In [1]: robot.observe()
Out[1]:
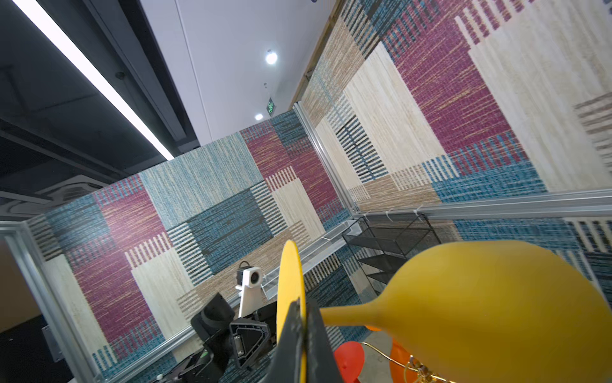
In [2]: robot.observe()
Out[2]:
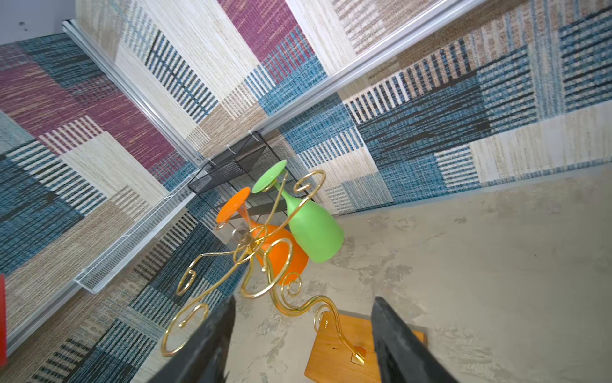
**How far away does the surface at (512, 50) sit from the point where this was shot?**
37.0 cm

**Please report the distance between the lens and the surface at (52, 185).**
58.7 cm

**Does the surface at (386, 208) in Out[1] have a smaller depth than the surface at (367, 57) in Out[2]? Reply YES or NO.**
NO

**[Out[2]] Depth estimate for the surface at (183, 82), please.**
66.2 cm

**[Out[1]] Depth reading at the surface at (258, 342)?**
33.2 cm

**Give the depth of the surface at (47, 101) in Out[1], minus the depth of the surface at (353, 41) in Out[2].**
186.4 cm

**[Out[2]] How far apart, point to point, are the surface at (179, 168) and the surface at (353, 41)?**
74.8 cm

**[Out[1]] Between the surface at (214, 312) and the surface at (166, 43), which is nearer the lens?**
the surface at (214, 312)

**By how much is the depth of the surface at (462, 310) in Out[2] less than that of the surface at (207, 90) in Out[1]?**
206.1 cm

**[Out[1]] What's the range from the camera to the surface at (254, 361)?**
33.8 cm

